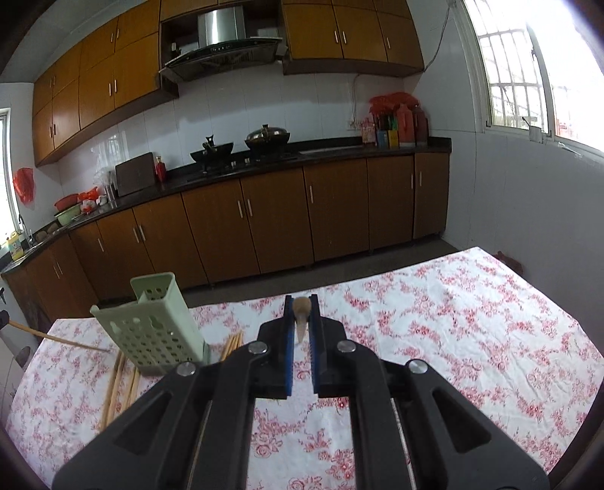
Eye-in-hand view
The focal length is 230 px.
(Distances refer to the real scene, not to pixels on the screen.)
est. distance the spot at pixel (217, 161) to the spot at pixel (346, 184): 0.88 m
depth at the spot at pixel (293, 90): 1.60 m
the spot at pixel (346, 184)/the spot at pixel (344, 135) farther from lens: the spot at pixel (344, 135)
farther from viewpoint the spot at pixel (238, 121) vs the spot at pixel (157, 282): the spot at pixel (238, 121)
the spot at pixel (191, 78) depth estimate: 1.35 m
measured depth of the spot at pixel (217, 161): 1.43 m
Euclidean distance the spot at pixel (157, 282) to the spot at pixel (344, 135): 1.94 m
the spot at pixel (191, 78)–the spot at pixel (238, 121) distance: 0.58 m
